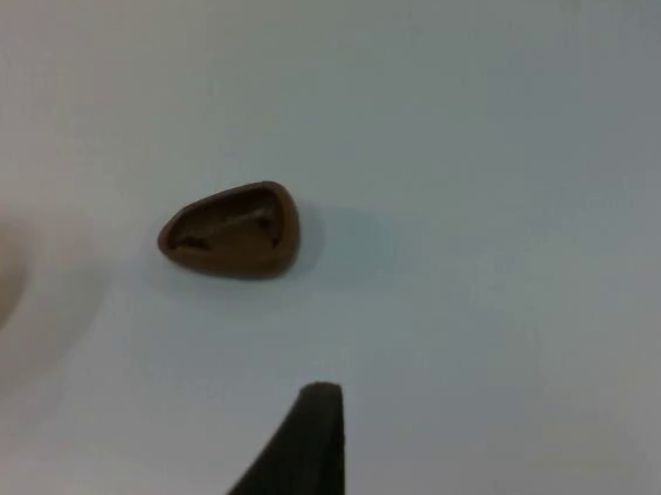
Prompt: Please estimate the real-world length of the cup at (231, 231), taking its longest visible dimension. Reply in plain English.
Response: About 9.6cm.

